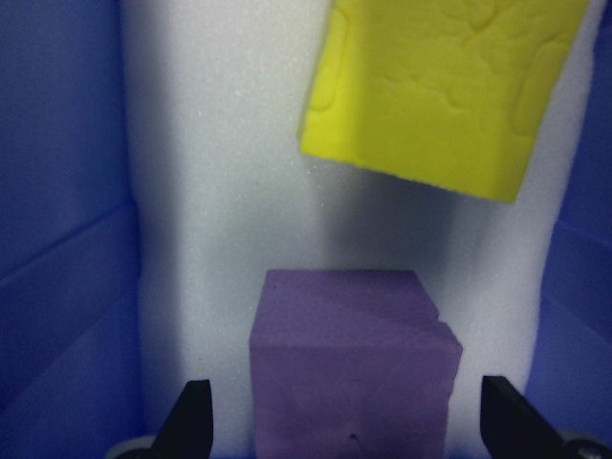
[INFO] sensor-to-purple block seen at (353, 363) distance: 130 millimetres
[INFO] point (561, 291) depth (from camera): 175 millimetres
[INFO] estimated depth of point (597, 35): 158 millimetres
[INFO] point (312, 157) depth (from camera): 174 millimetres
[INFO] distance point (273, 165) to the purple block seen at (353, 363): 83 millimetres
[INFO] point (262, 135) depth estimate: 172 millimetres
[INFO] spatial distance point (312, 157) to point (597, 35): 112 millimetres
